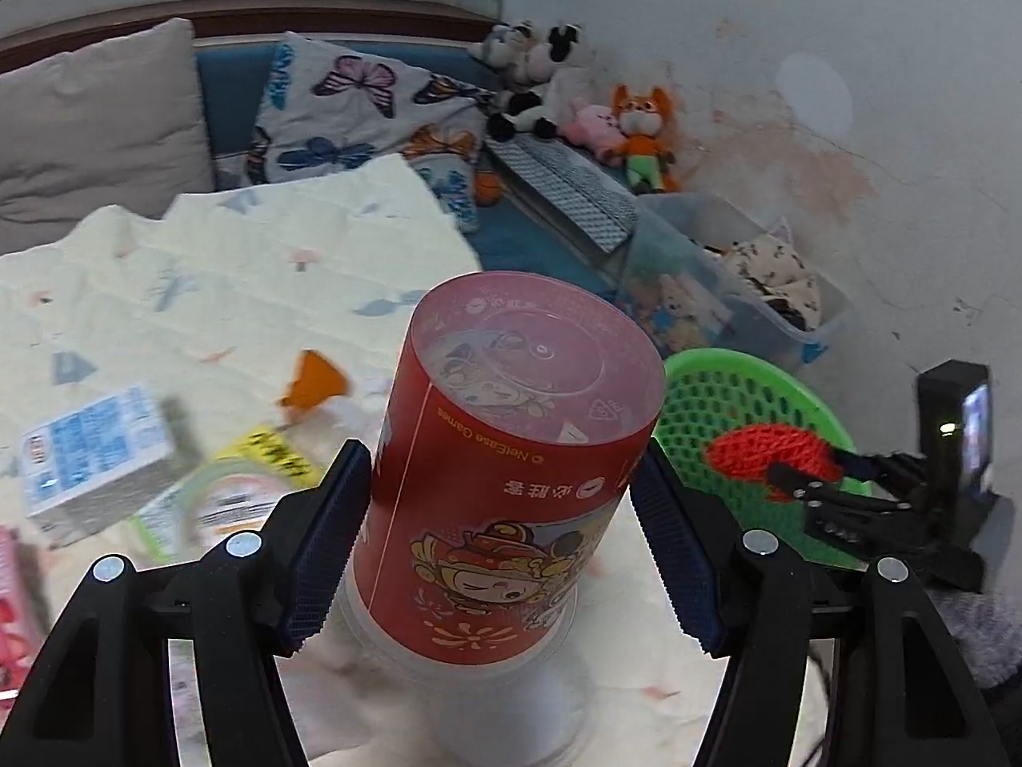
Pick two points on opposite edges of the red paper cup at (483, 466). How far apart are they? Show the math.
Actual span ≈ 5.2 cm
Edge pixels: (381, 435), (615, 507)
Apparent span = √((615 − 381)² + (507 − 435)²) = 245 px
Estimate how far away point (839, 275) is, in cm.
84.7
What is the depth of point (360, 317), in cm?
40.8
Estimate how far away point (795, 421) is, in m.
0.47
